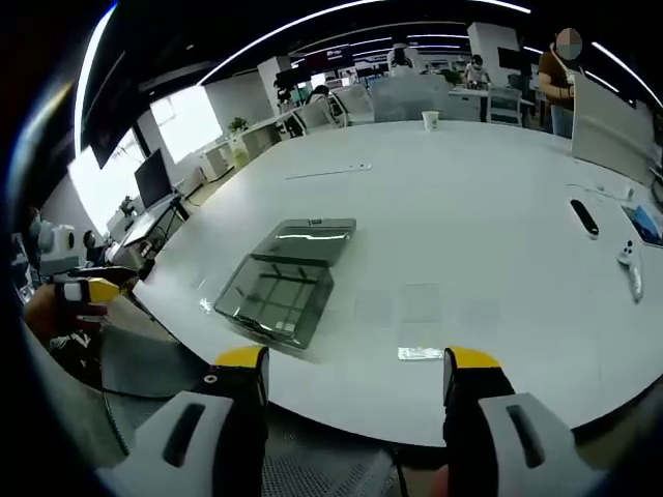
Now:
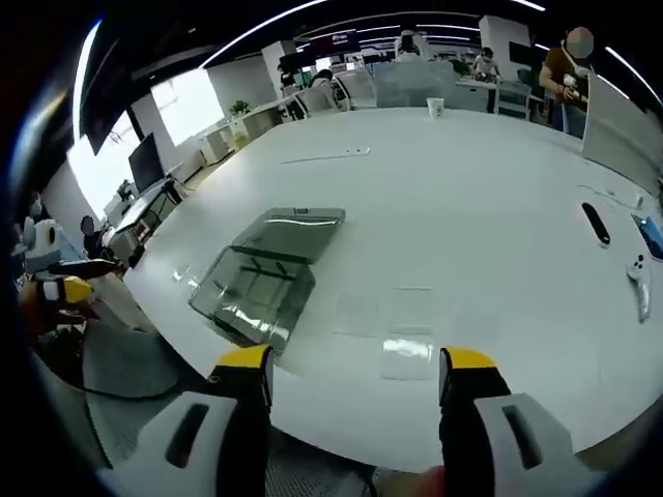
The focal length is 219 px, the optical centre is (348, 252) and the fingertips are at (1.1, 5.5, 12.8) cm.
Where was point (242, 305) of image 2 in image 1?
[265, 309]
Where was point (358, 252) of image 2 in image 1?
[371, 256]
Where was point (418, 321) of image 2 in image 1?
[428, 313]
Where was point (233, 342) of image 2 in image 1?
[257, 341]
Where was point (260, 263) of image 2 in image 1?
[281, 269]
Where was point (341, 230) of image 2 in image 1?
[354, 237]
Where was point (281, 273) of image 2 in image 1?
[301, 278]
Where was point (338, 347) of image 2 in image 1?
[358, 339]
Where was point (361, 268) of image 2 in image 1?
[374, 270]
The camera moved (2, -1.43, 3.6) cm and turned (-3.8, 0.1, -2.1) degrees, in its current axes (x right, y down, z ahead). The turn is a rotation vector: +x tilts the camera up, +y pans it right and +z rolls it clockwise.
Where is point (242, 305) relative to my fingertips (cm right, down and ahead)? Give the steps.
Same point in image 1: (265, 309)
Lens distortion: too large to triangulate
Depth ≈ 28.6 cm
Right of the camera ≈ -15.3 cm
Down from the camera ≈ 7.9 cm
From the fingertips = (right, down, depth) - fingertips = (-15.3, 7.9, 28.6) - (1.1, 5.5, 12.8) = (-16.4, 2.4, 15.8) cm
Would the fingertips close on that exact spot? no
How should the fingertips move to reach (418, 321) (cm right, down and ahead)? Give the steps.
Same point in image 1: (428, 313)
Lens distortion: small
With the camera's turn undone = (428, 313) rotated by (3.8, -0.1, 2.1) degrees = (424, 300)
Shift in y = 300 - 321 = -21 px
Pixels from centre = 300 - 252 = 48 px
Depth = (focal length · move down - pixels from centre · move ahead) / shift = (219 · (-1.43) - 48 · 3.6) / (-21) = (-313.17 - 172.8) / (-21) = -485.97 / (-21) = 23.1 cm
Right of the camera ≈ 8.0 cm
Down from the camera ≈ 7.9 cm
From the fingertips = (right, down, depth) - fingertips = (8.0, 7.9, 23.1) - (1.1, 5.5, 12.8) = (6.9, 2.4, 10.3) cm
Would the fingertips close on that exact spot? no
